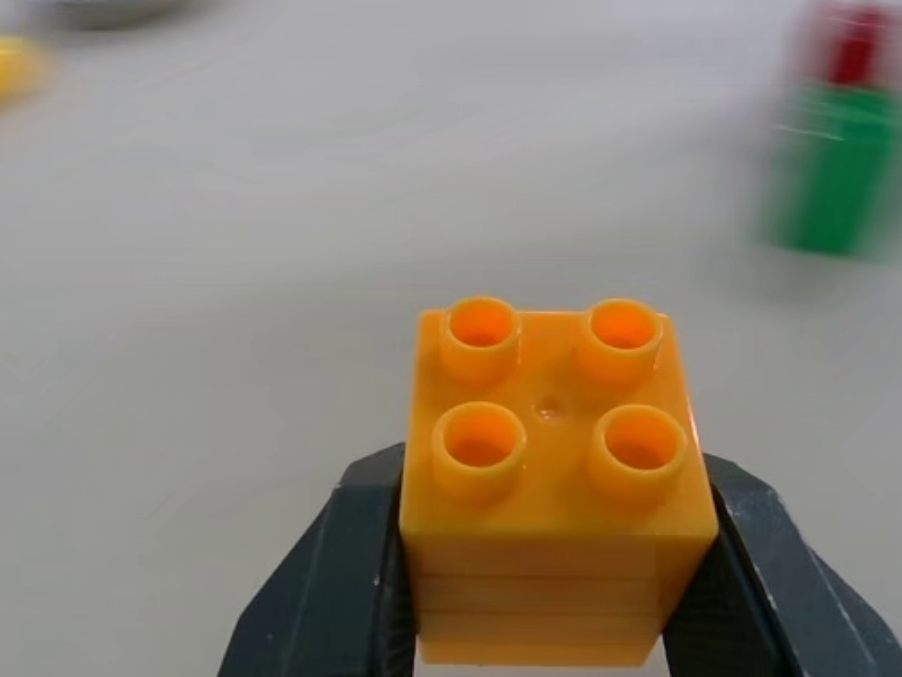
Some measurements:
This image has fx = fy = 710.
> I'm curious how wide the orange cube is.
1. 1.5 centimeters
2. 3.3 centimeters
3. 15.5 centimeters
4. 7.1 centimeters
2
> What's the depth to the orange cube?
1. 1.5 centimeters
2. 7.3 centimeters
3. 15.8 centimeters
4. 3.3 centimeters
2
